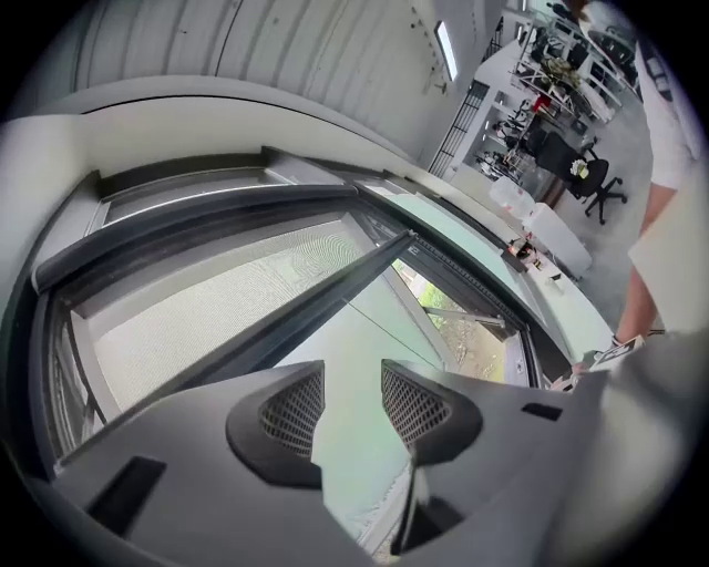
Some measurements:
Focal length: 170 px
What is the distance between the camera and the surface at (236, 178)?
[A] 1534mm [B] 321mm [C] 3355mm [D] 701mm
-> [D]
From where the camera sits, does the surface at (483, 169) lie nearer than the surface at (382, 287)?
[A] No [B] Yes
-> [A]
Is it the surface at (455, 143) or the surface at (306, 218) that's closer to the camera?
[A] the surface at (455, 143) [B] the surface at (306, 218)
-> [B]
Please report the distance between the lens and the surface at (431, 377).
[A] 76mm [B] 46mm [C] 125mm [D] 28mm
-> [A]
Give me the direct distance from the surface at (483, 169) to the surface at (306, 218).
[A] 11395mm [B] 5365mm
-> [B]
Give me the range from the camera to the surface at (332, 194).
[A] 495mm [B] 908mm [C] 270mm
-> [A]
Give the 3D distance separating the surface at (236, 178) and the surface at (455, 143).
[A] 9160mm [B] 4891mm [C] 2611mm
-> [B]
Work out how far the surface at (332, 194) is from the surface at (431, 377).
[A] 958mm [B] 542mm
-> [B]
